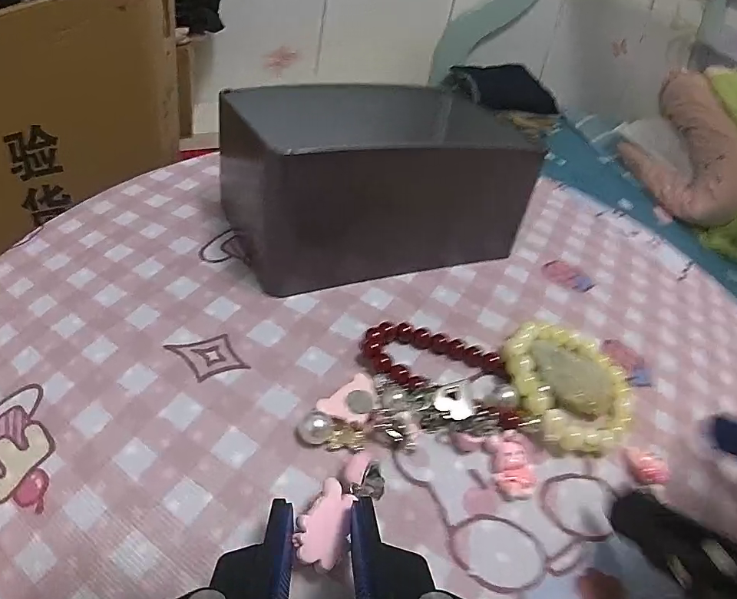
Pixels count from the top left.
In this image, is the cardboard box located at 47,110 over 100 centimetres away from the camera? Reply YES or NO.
NO
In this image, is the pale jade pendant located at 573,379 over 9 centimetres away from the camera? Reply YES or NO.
YES
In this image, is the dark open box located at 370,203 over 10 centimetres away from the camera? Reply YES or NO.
YES
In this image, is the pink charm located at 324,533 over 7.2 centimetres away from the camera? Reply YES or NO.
YES
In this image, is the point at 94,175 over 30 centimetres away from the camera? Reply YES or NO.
YES
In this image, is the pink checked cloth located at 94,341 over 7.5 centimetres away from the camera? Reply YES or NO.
YES
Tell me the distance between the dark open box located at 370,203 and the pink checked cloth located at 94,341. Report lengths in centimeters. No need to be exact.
13 centimetres
